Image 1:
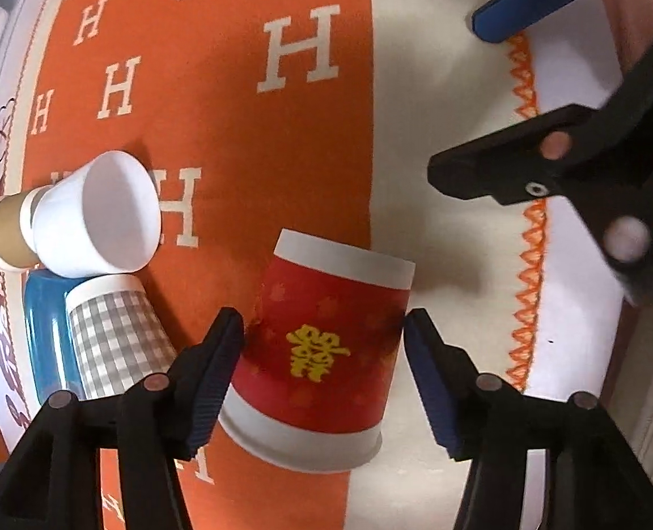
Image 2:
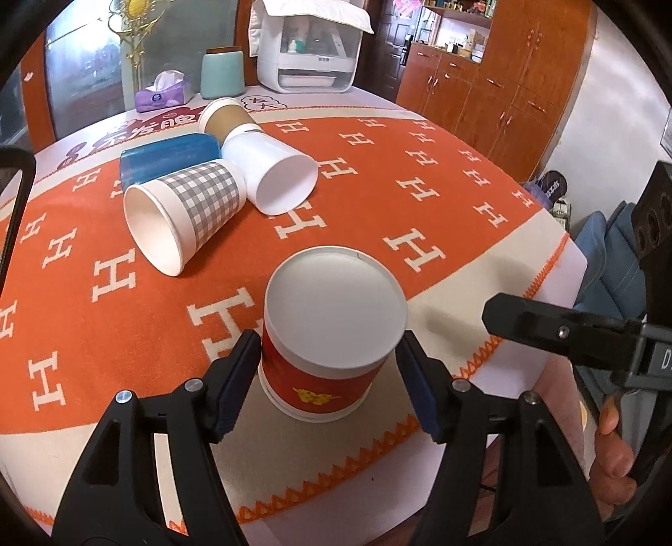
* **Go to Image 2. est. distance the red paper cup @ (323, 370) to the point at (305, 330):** 1.5 cm
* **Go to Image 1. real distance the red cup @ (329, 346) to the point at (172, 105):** 17.5 cm
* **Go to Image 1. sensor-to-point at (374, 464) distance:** 17.0 cm
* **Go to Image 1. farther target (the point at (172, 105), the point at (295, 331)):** The point at (172, 105)
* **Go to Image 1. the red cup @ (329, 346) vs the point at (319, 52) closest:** The red cup @ (329, 346)
